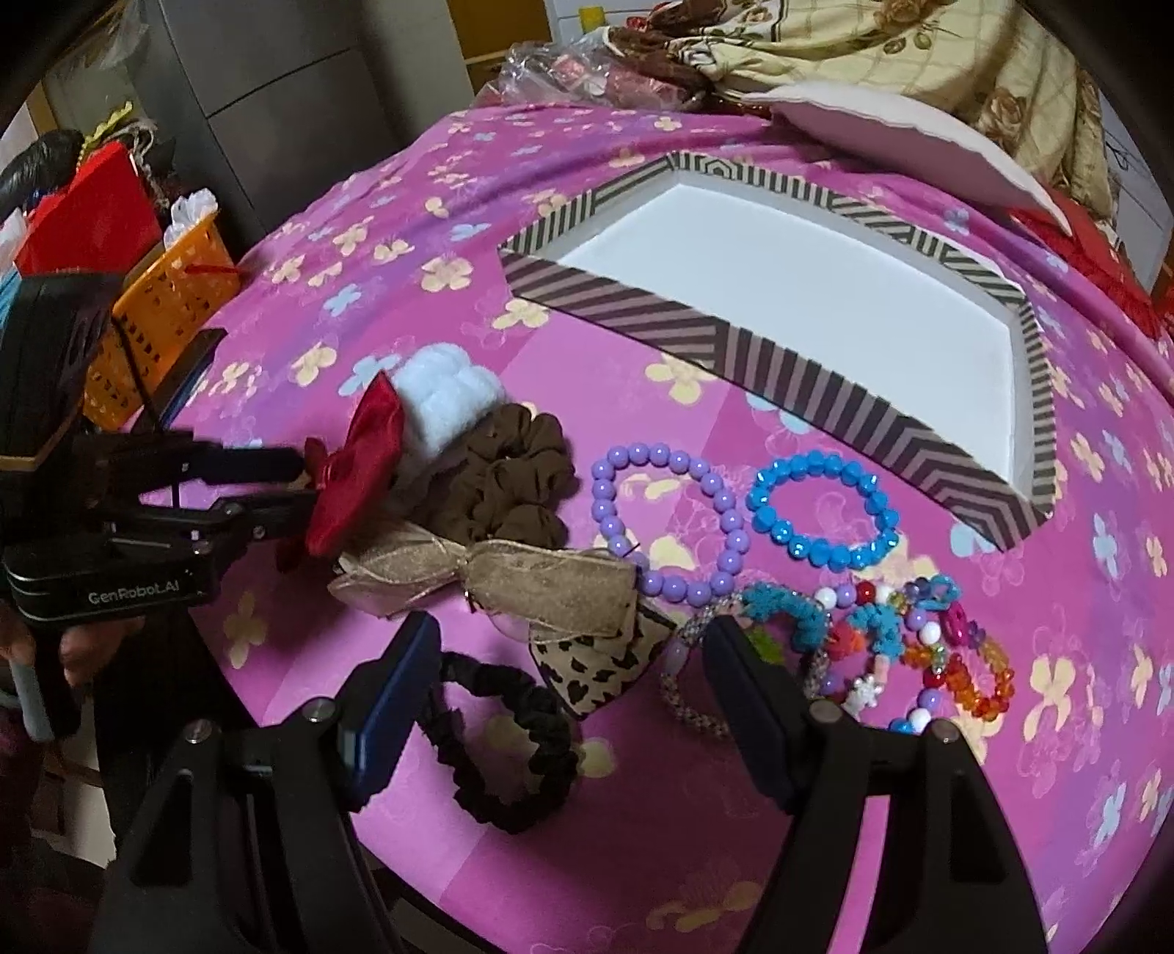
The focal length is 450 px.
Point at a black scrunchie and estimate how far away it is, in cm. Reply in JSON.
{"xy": [532, 704], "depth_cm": 14.1}
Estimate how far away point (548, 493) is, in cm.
17.6
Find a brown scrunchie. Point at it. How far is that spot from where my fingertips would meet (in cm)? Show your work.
Where the fingertips would meet: pixel (570, 626), depth ≈ 12.9 cm
Brown scrunchie: pixel (519, 468), depth ≈ 17.4 cm
Ahead = object depth − fingertip depth = 17.4 − 12.9 = 4.5 cm
Right of the fingertips ≈ -1.9 cm
Down from the fingertips ≈ -5.0 cm
Straight-line distance = √(ahead² + right² + down²) = √(4.5² + (-1.9)² + (-5.0)²) = 7.0 cm
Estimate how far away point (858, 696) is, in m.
0.119
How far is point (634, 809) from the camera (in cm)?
12.7
